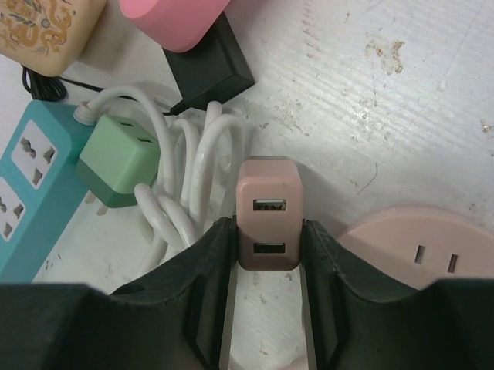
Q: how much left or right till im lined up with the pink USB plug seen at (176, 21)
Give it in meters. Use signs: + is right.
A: -0.041
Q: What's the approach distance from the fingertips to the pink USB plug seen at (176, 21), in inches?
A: 2.8
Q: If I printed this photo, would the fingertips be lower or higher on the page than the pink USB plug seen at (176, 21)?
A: lower
